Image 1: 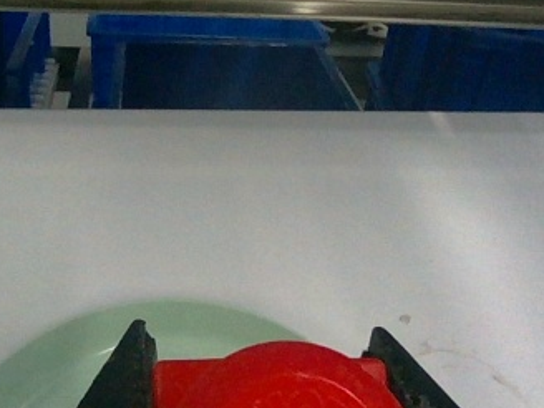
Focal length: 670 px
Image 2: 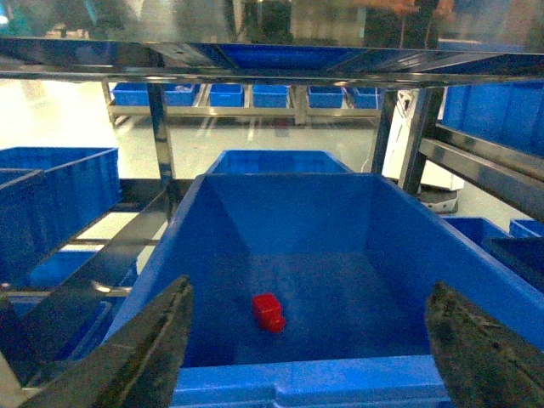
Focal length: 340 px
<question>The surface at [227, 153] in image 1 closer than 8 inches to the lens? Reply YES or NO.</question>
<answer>NO</answer>
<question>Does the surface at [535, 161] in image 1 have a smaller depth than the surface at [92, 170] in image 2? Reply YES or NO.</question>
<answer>YES</answer>
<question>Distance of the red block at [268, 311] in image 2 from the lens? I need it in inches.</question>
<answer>About 18.8 inches</answer>
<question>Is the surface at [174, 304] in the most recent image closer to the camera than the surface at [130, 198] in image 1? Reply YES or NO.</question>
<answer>YES</answer>
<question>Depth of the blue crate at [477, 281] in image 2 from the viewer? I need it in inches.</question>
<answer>About 13.8 inches</answer>
